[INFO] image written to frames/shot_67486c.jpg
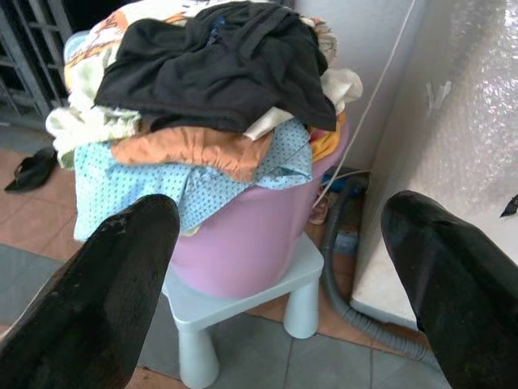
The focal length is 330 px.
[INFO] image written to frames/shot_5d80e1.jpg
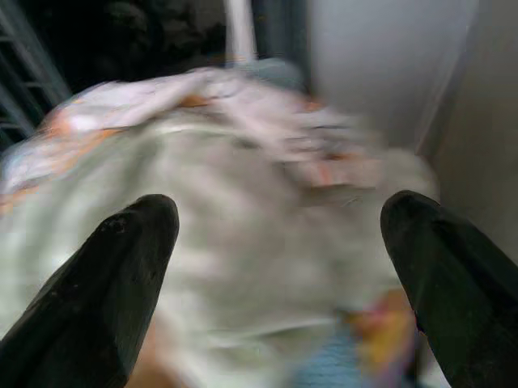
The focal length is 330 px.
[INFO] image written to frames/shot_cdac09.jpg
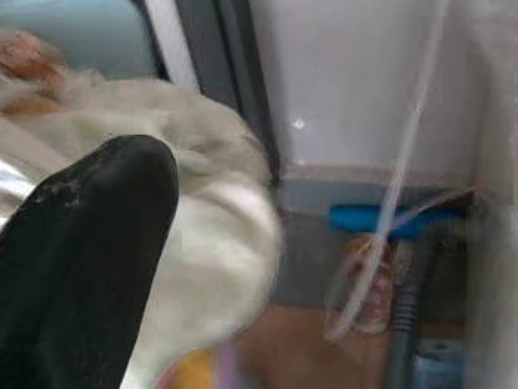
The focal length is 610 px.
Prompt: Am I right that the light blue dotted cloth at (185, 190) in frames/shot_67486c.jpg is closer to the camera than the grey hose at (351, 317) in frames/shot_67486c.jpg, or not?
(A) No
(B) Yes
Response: (B) Yes

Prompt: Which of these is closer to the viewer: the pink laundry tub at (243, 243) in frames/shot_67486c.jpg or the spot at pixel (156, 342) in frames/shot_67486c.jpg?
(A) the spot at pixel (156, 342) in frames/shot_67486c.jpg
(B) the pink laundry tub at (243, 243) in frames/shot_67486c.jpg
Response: (B) the pink laundry tub at (243, 243) in frames/shot_67486c.jpg

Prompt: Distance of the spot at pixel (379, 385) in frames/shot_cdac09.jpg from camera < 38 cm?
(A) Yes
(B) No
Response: (B) No

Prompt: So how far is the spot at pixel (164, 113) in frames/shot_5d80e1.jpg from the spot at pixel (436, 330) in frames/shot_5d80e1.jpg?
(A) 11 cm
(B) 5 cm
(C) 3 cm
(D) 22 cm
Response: (D) 22 cm

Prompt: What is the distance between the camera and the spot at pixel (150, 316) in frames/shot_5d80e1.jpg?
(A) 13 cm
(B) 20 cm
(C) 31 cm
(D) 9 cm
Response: (D) 9 cm

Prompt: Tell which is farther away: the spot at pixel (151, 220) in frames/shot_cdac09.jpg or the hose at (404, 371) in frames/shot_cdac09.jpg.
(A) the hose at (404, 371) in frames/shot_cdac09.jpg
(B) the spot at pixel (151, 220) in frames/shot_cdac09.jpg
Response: (A) the hose at (404, 371) in frames/shot_cdac09.jpg

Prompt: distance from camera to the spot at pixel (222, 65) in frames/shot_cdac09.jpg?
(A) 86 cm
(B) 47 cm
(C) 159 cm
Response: (A) 86 cm

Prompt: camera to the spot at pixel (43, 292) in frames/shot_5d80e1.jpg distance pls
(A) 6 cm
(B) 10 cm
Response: (A) 6 cm

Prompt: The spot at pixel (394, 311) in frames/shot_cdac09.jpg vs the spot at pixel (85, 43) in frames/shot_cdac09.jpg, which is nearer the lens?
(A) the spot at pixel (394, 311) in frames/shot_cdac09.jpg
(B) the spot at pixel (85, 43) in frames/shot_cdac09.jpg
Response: (B) the spot at pixel (85, 43) in frames/shot_cdac09.jpg

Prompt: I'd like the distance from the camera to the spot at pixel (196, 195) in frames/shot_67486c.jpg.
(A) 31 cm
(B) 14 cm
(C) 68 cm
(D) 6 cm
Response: (A) 31 cm

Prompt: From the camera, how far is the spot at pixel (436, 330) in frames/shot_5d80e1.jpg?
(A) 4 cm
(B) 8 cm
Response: (B) 8 cm

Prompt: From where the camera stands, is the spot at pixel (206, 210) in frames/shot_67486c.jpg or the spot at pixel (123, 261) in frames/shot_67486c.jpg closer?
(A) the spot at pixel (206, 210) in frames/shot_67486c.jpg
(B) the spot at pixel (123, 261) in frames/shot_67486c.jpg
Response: (B) the spot at pixel (123, 261) in frames/shot_67486c.jpg

